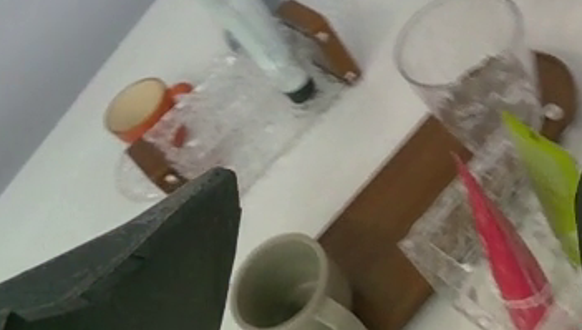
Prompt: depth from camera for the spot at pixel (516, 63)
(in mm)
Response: 414 mm

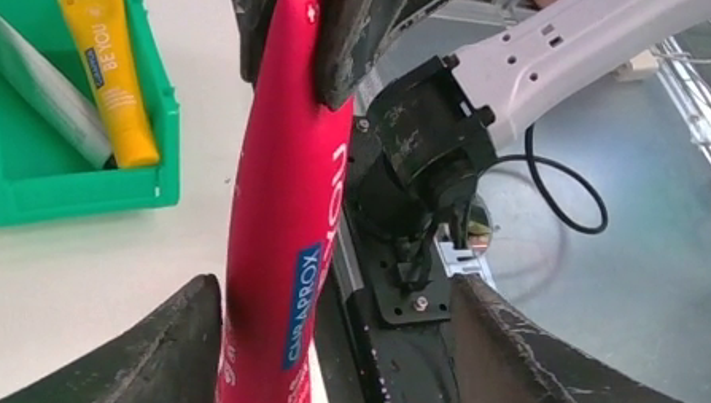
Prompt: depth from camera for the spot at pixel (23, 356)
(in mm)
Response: 407 mm

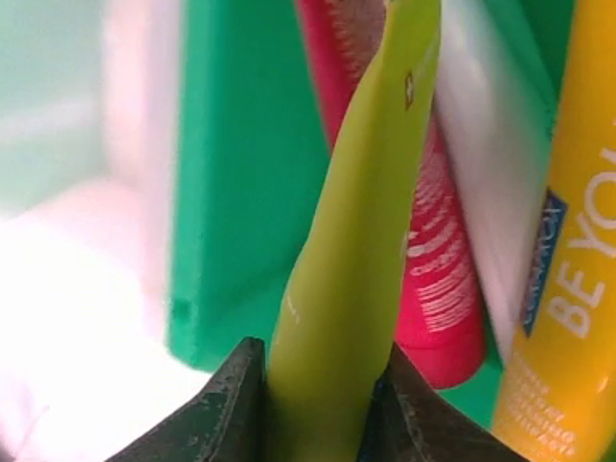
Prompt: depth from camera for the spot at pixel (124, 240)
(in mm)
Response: 305 mm

